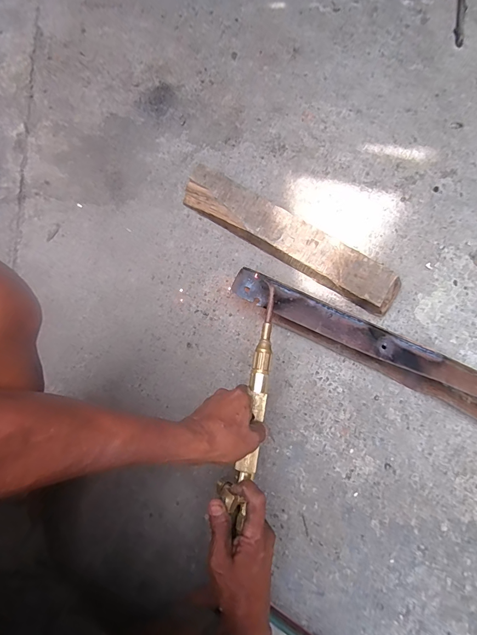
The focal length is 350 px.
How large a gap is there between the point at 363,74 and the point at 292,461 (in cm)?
75.7

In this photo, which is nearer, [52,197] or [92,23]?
[52,197]

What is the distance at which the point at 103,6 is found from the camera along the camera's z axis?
0.745 metres

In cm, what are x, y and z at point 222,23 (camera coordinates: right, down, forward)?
(-3.4, -61.8, 73.6)

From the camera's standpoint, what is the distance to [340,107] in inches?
27.21

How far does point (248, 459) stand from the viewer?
45.5cm

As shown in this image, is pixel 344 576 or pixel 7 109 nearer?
pixel 344 576

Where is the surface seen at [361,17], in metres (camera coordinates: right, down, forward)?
(0.261, -0.641, 0.746)

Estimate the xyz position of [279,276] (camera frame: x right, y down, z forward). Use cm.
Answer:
(7.1, -7.2, 61.1)

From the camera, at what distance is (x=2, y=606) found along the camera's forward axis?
1.040ft

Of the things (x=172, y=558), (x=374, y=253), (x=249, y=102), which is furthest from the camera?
(x=249, y=102)

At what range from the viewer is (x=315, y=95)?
2.295 feet

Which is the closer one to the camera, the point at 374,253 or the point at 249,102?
the point at 374,253

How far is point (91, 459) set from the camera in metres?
0.273

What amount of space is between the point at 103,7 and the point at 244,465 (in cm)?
94.5

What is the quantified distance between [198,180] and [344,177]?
276mm

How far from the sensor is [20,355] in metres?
0.280

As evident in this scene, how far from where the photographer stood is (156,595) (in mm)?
488

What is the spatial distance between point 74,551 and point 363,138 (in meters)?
0.852

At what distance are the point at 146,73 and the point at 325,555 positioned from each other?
91.5 centimetres

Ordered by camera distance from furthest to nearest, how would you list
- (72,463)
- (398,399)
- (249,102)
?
(249,102), (398,399), (72,463)

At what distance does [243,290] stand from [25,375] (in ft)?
1.079

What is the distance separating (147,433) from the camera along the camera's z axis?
11.96 inches
